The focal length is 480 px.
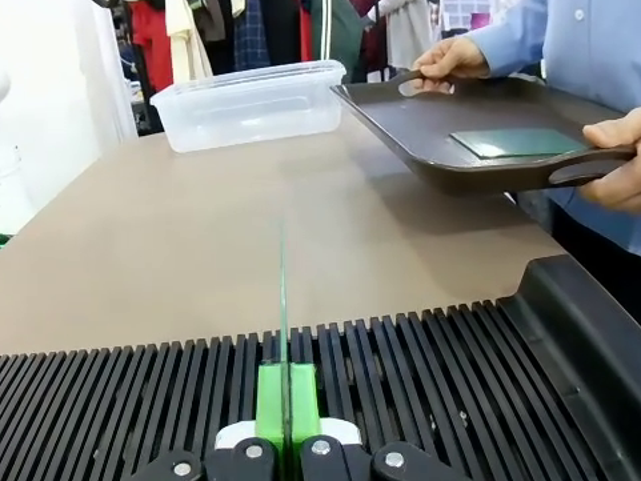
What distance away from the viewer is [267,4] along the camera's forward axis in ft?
5.738

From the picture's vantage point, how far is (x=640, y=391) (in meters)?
0.172

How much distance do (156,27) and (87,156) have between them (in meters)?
0.645

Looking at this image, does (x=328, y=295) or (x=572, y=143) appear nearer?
(x=328, y=295)

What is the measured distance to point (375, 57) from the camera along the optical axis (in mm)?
3252

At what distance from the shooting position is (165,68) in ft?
6.429

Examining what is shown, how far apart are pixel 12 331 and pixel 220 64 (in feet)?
5.793

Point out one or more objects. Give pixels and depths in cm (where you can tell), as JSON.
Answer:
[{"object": "rack", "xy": [55, 421], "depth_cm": 21.9}, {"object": "tray", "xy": [441, 131], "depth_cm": 48.8}, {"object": "PCB", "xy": [283, 304]}]

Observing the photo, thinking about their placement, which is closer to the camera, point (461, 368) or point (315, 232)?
point (461, 368)

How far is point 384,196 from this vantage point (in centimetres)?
50.5

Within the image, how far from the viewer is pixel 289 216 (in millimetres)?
483

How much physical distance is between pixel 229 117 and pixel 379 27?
271.7cm

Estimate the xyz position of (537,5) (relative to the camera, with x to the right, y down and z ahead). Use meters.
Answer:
(0.320, -0.340, 0.595)

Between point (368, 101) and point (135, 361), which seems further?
point (368, 101)

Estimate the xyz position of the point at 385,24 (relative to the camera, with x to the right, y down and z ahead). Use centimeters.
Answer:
(45.9, -145.5, 301.6)

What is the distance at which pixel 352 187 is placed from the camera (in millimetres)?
544

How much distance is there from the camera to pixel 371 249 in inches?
15.73

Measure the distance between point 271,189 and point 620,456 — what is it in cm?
46.5
